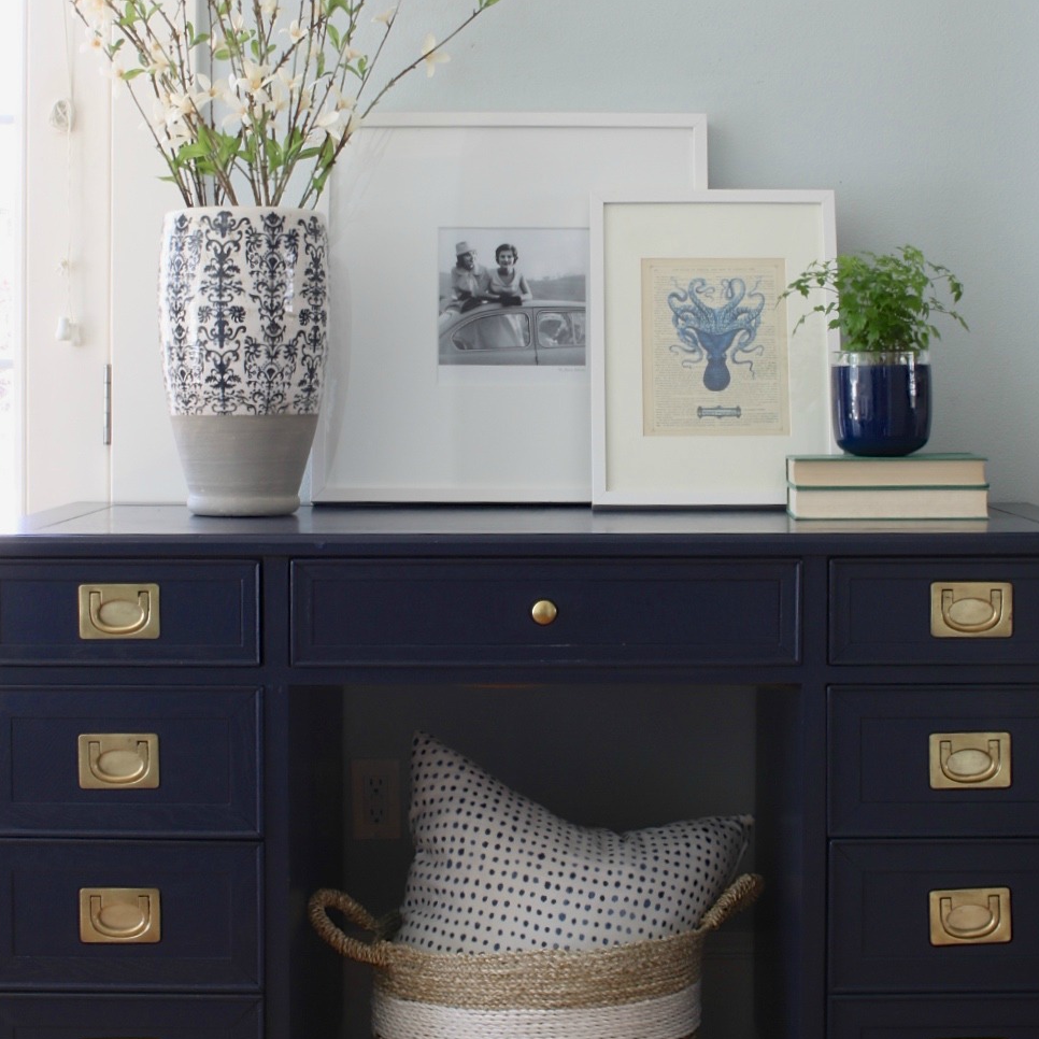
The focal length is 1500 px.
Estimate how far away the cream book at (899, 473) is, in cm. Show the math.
Opposite edges: (787, 470), (986, 470)
Physical size ~ 24.2 cm
Size in pixels = 986 - 787 = 199 px
Depth = focal length * physical size / size in pixels = 1500 * 24.2 / 199 = 182.4 cm
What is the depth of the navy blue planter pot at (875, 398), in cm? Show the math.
Opposite edges: (881, 352), (881, 457)
Physical size ~ 13.3 cm
Size in pixels = 457 - 352 = 105 px
Depth = focal length * physical size / size in pixels = 1500 * 13.3 / 105 = 190.0 cm
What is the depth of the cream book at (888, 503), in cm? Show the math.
Opposite edges: (788, 503), (987, 503)
Physical size ~ 24.3 cm
Size in pixels = 987 - 788 = 199 px
Depth = focal length * physical size / size in pixels = 1500 * 24.3 / 199 = 183.2 cm
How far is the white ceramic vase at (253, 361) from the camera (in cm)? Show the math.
Opposite edges: (241, 206), (241, 516)
Physical size ~ 39.1 cm
Size in pixels = 516 - 206 = 310 px
Depth = focal length * physical size / size in pixels = 1500 * 39.1 / 310 = 189.2 cm
